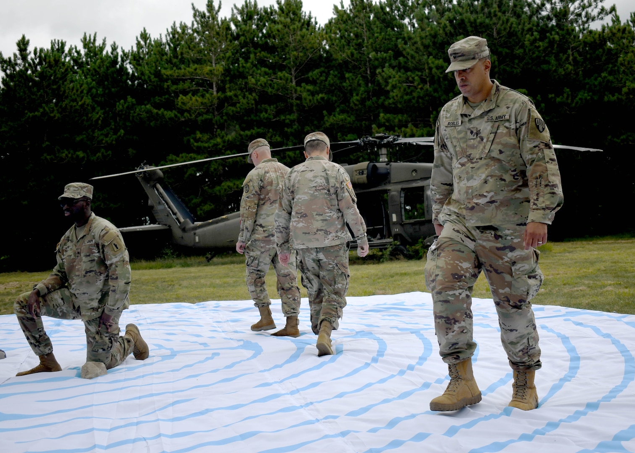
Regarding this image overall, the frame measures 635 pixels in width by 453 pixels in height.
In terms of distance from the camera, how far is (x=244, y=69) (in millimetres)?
23767

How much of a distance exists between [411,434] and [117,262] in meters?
2.50

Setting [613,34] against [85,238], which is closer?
[85,238]

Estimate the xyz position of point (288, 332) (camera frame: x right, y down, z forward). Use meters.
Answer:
(-0.27, 0.99, 5.12)

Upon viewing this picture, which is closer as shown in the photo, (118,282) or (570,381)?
(570,381)

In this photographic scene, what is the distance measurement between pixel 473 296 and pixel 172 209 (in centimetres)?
1168

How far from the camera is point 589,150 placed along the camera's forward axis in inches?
358

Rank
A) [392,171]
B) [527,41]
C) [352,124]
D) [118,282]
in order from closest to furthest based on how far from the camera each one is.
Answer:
[118,282] < [392,171] < [527,41] < [352,124]

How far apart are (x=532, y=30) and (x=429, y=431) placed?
66.6 feet

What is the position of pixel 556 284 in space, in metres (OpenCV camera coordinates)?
(3.29, 0.80, 7.58)

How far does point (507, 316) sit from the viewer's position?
9.27 feet

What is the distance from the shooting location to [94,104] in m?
22.5

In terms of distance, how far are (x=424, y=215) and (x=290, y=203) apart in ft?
27.8

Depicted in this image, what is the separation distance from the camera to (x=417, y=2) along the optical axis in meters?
24.7

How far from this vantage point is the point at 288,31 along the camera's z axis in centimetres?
2344

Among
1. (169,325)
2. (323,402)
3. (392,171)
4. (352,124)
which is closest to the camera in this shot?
(323,402)

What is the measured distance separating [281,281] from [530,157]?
2939mm

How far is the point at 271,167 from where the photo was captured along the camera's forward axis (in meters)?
5.58

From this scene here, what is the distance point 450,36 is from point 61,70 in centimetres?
1456

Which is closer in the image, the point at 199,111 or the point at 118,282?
the point at 118,282

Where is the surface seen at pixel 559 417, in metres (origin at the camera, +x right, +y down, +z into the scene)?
(1.17, 0.92, 2.66)

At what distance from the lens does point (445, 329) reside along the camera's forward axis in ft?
9.23

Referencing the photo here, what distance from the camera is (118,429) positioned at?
288cm
